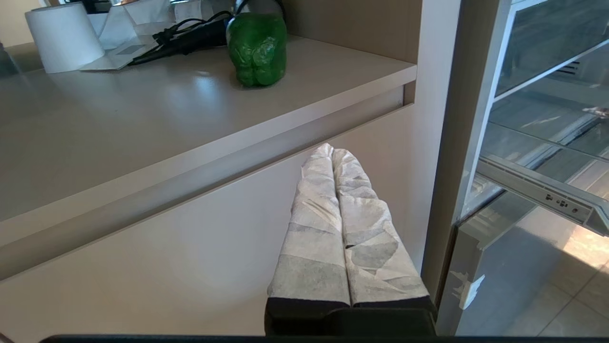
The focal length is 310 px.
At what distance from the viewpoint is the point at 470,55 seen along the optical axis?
0.424m

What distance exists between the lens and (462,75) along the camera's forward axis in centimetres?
44.5

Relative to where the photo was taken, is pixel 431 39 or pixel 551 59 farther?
pixel 551 59

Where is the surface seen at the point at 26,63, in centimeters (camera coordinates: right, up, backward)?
(-58.7, 23.4, -66.9)

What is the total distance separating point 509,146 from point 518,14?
24.1 cm

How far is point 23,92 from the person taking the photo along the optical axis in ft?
1.640

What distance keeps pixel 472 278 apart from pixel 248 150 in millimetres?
534

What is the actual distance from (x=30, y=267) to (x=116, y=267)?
58 mm

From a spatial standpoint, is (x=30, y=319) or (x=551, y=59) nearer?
(x=30, y=319)

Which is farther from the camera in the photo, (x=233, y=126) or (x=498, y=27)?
(x=498, y=27)

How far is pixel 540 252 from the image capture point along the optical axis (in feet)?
2.631

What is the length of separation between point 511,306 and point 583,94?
0.614 m

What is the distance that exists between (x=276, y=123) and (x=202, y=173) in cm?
8.4

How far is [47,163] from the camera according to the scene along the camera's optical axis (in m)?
0.281

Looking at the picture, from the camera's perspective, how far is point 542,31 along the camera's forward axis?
0.529m

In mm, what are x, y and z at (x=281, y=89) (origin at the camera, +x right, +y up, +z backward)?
(-23, 97, -358)

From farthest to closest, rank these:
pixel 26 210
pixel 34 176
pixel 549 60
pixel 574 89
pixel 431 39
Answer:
pixel 574 89 > pixel 549 60 > pixel 431 39 > pixel 34 176 > pixel 26 210

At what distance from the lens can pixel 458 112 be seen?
47.7 centimetres

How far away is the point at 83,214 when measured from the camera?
0.814 feet

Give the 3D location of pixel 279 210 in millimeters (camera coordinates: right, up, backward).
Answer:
(-27, -42, -356)

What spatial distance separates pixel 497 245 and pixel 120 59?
775 millimetres

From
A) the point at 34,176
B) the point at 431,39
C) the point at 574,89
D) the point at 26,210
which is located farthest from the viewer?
the point at 574,89

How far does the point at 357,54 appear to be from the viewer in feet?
1.433
